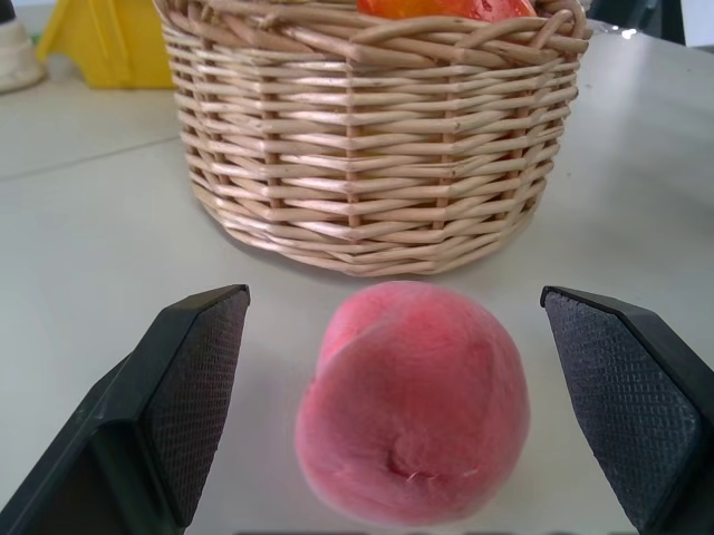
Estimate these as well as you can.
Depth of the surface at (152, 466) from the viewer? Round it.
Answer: 6 centimetres
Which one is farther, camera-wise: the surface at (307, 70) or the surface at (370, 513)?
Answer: The surface at (307, 70)
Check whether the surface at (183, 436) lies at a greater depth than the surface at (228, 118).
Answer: Nope
